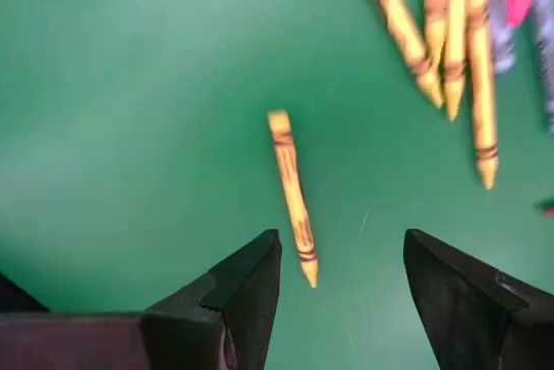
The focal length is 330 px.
How far is the yellow crayon near 292,195 from the end of the gripper fingers, in centimetres? Number only.
5.1
